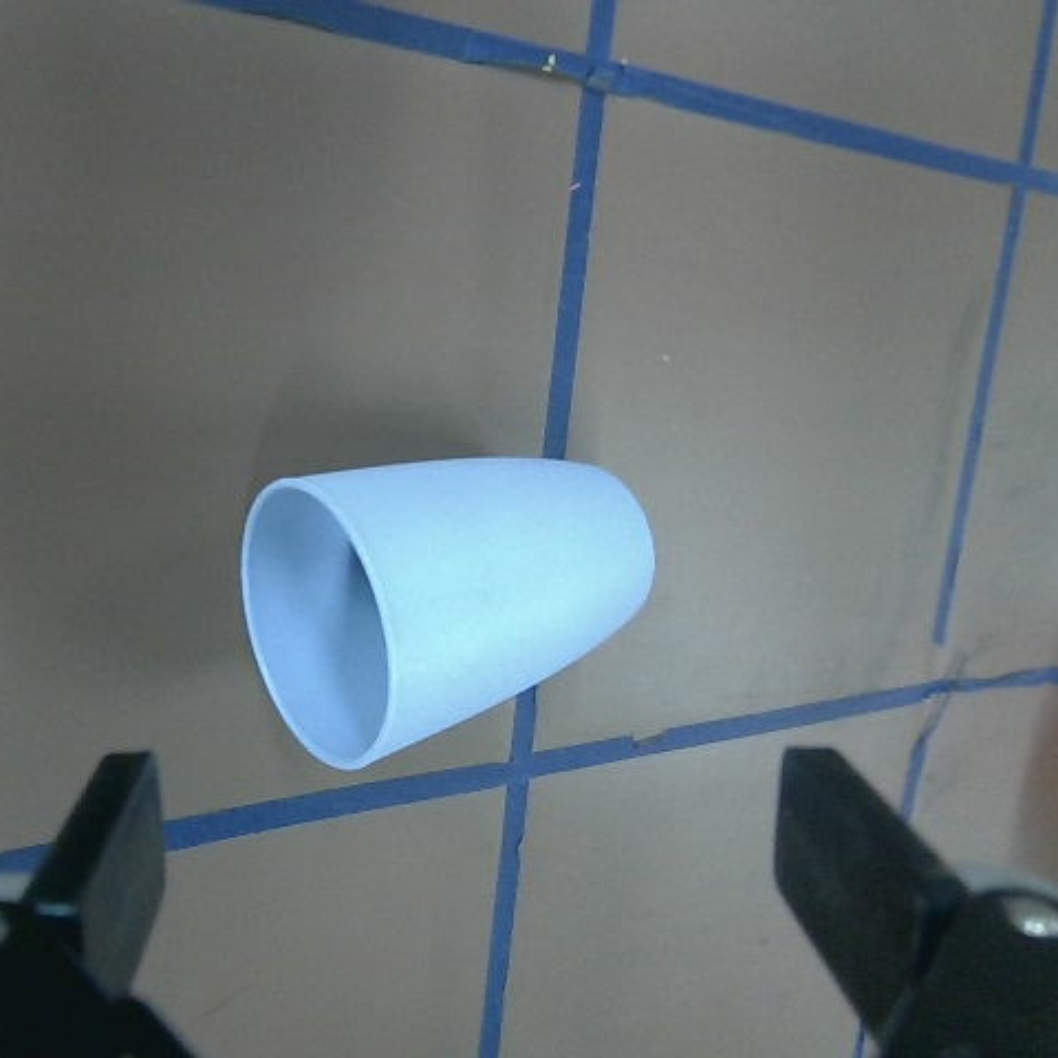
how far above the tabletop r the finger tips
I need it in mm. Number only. 157
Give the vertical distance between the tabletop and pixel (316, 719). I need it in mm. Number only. 36
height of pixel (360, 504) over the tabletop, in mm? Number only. 57
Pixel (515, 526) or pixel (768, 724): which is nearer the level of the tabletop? pixel (768, 724)
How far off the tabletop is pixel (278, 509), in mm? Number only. 22
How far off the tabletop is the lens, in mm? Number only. 279
